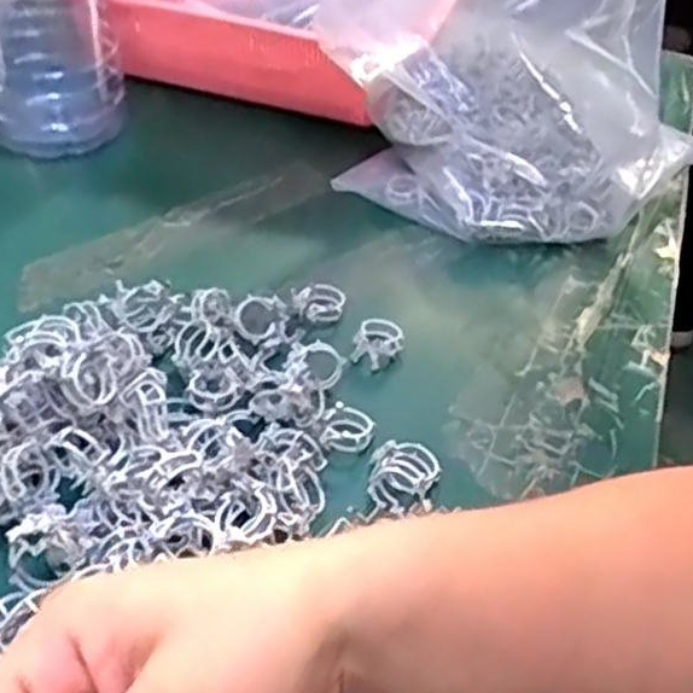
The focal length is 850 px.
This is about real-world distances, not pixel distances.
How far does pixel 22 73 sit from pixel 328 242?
0.254m

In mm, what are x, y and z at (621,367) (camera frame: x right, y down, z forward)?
(154, 12, 477)

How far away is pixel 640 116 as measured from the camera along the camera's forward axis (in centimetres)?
52.8

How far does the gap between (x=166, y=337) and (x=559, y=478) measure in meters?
0.217

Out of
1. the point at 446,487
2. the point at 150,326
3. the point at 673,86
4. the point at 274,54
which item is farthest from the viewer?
the point at 673,86

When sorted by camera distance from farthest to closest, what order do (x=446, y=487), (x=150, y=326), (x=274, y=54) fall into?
(x=274, y=54), (x=150, y=326), (x=446, y=487)

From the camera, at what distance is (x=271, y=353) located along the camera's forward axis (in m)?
0.461

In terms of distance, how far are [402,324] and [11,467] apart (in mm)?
223

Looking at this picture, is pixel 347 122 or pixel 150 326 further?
pixel 347 122

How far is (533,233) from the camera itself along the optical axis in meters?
0.542

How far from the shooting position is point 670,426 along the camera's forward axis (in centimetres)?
142.9

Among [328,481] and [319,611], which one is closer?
[319,611]

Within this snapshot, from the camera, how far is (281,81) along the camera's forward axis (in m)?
0.622

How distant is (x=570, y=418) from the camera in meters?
0.442

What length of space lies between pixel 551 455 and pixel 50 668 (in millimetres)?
272

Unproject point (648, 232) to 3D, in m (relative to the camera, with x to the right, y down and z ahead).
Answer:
(0.207, -0.078, 0.577)

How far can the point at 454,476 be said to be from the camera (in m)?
0.410

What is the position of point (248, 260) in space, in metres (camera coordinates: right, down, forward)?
(-0.061, -0.054, 0.528)

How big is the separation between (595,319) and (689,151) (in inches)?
8.57

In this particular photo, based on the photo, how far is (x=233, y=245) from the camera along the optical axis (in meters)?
0.534

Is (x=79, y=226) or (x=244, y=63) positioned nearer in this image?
(x=79, y=226)

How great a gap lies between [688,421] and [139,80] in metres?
1.113

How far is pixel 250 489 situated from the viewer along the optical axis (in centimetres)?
35.9
